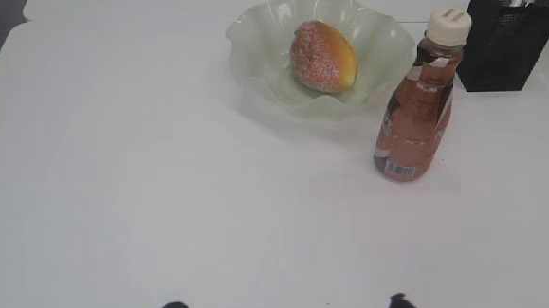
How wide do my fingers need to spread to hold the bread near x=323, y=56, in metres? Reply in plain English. In reality, the bread near x=323, y=56 is 0.079m wide.
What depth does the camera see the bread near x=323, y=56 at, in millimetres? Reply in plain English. The z-distance from the camera to the bread near x=323, y=56 is 503mm.
